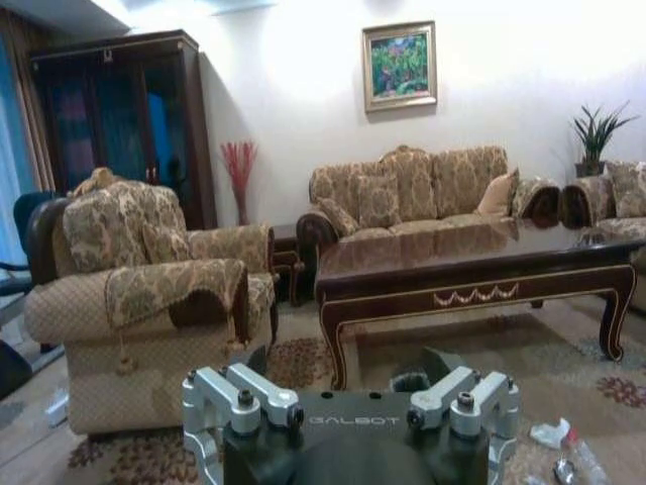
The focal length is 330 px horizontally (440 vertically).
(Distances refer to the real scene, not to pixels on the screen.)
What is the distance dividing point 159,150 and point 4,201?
138.0 cm

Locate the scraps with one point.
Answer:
[549, 433]

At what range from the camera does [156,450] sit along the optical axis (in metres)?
1.57

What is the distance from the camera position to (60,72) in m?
3.24

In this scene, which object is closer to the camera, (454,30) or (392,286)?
(392,286)

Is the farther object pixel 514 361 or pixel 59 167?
pixel 59 167

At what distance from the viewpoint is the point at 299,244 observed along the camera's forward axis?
287.2 cm

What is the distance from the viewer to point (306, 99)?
3605 mm

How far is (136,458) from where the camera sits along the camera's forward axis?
1543 millimetres

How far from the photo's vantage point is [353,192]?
3.35m

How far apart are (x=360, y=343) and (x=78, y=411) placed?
5.352ft

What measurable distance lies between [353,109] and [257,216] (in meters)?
1.39

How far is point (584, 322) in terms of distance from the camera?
84.33 inches

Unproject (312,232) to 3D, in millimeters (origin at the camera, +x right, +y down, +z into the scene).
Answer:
(-132, -67, 2842)

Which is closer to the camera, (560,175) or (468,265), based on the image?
(468,265)

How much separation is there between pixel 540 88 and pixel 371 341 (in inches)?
115.51

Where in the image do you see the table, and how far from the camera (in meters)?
[473,266], 1.690 meters

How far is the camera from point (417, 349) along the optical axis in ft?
6.97

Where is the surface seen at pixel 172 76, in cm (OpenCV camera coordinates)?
(-154.2, -123.6, 322.8)
